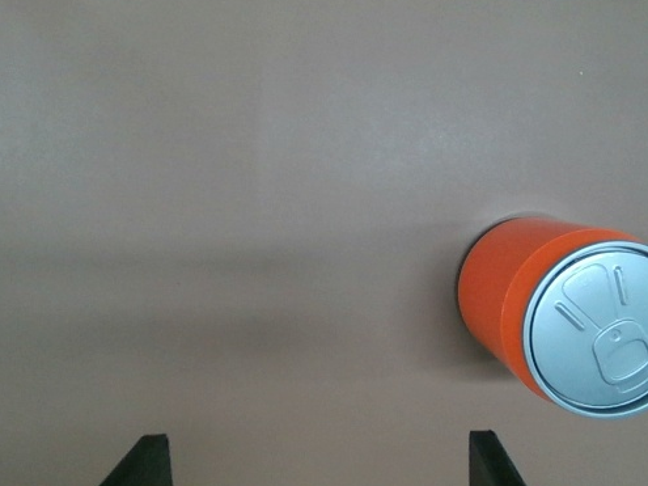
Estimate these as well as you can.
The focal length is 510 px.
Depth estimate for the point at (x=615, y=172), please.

Approximately 622 mm.

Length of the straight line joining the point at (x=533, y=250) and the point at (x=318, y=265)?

Approximately 269 mm.

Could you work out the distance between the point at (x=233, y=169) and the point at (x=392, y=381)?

Approximately 338 mm.

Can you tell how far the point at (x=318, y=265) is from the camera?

Approximately 642 mm.

